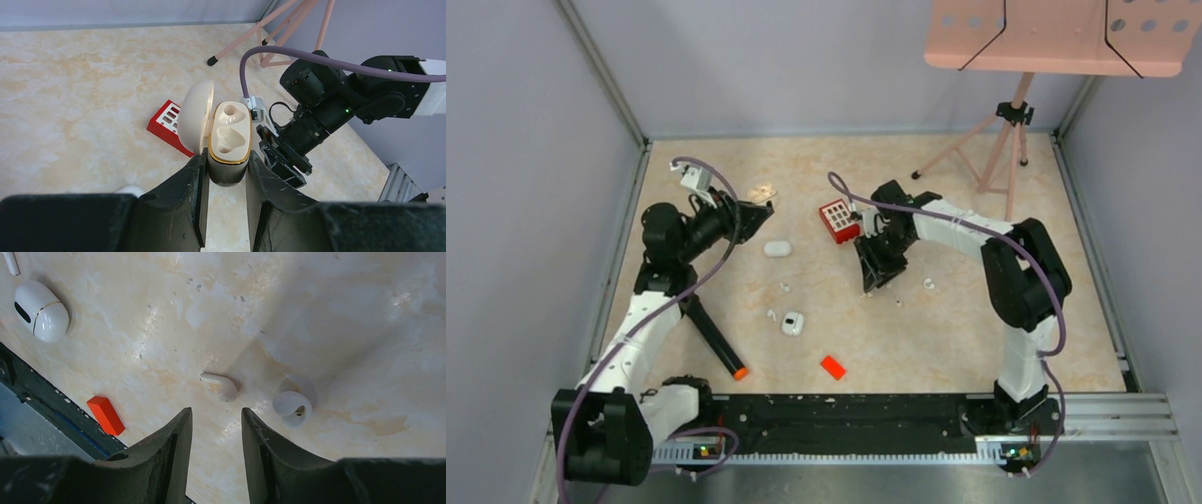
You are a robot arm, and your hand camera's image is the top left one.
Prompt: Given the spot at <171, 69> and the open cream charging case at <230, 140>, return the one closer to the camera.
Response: The open cream charging case at <230, 140>

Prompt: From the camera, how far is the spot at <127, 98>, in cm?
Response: Approximately 42.9 cm

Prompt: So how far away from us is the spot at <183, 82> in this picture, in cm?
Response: Approximately 52.0 cm

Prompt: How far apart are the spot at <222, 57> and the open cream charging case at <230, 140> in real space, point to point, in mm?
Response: Approximately 567 mm

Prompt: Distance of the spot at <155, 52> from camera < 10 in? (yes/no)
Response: No

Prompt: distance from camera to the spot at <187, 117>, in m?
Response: Approximately 0.111 m

